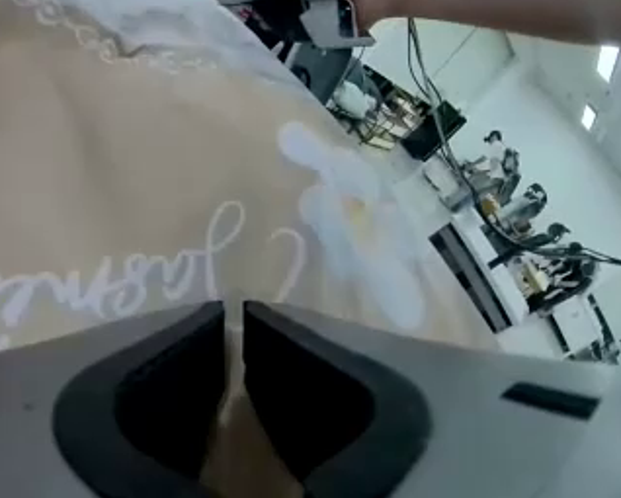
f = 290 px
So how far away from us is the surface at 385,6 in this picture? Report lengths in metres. Along the camera's viewing axis, the surface at 385,6 is 0.210 m out.
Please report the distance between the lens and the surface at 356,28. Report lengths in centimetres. In camera coordinates, the surface at 356,28 has a depth of 23.3 cm.
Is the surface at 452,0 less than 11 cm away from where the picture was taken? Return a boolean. false
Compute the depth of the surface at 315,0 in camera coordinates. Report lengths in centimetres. From where the picture was taken, the surface at 315,0 is about 20.9 cm away.
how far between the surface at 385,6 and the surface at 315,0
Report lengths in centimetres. The segment joining the surface at 385,6 and the surface at 315,0 has a length of 6.5 cm.
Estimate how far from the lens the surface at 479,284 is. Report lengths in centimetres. From where the picture was taken, the surface at 479,284 is about 148.3 cm away.
